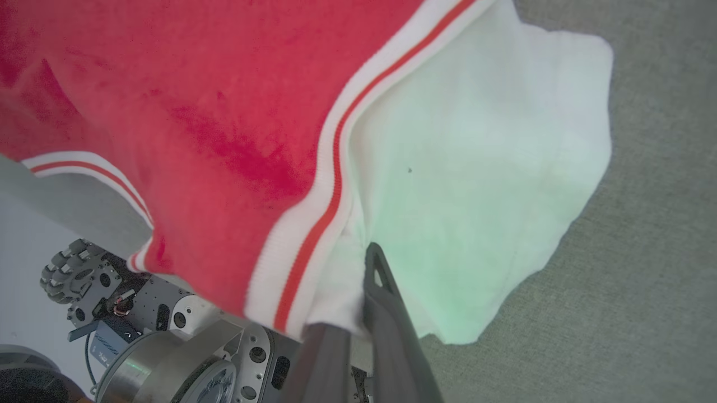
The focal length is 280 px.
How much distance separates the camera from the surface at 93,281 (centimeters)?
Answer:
The camera is 39.1 cm from the surface at 93,281.
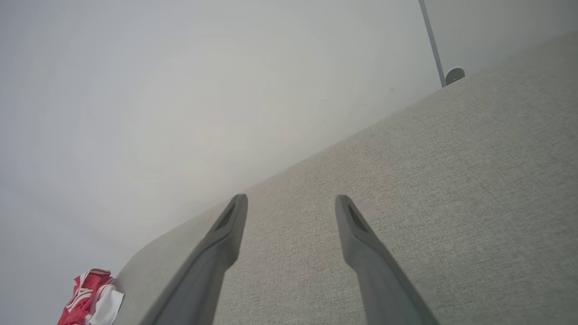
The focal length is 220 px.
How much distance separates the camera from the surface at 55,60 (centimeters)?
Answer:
The camera is 50.6 cm from the surface at 55,60.
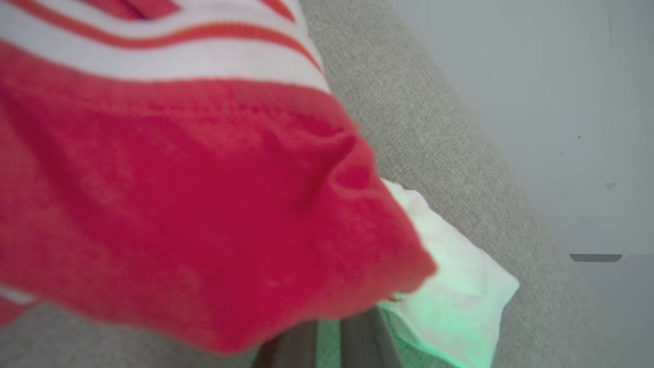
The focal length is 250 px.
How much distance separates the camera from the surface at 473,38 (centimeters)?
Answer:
The camera is 24.5 cm from the surface at 473,38.
